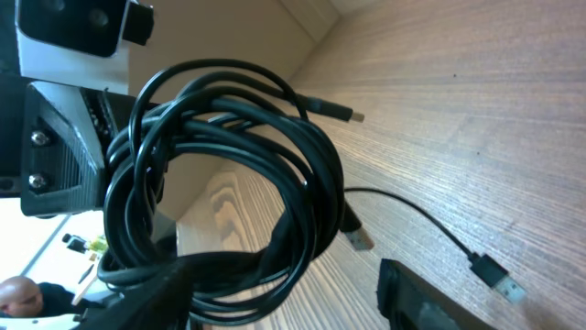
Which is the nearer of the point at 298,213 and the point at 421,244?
the point at 298,213

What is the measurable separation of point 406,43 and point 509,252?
15.95 inches

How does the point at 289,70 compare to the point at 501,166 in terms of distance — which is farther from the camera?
the point at 289,70

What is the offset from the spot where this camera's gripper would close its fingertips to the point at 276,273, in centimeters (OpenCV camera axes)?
(-0.5, 0.5, 1.4)

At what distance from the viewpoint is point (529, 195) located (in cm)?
23.7

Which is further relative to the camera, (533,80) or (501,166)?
(533,80)

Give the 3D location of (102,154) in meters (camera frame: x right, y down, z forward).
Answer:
(-0.071, -0.004, 0.112)

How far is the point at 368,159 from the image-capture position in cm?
41.1

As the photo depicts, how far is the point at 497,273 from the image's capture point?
21.7cm

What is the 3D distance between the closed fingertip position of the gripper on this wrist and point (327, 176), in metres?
0.034

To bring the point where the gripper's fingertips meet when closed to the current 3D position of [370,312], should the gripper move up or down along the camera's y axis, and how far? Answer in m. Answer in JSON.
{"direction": "down", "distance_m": 0.105}

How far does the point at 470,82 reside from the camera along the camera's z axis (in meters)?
0.354

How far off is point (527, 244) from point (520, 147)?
0.093 m

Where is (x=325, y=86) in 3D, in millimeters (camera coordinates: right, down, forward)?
(79, -173, 661)

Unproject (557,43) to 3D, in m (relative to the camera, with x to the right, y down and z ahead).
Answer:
(0.272, -0.123, 0.300)

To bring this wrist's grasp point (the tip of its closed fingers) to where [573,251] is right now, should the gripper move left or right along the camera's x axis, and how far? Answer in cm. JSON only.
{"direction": "right", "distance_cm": 19.2}

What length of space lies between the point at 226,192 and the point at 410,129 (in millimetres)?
479

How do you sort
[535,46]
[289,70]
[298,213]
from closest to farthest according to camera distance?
[298,213] → [535,46] → [289,70]

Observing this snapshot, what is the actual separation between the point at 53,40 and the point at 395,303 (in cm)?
19.0

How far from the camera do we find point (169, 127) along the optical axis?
3.94 inches

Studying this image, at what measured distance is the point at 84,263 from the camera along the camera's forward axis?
2.109 meters

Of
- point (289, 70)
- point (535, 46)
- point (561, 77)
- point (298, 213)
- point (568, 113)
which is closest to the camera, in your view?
point (298, 213)

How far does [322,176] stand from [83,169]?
0.091m

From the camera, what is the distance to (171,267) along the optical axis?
0.272ft

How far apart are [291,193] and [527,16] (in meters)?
0.418

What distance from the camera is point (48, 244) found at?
205.1 cm

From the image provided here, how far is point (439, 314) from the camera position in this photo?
0.063 metres
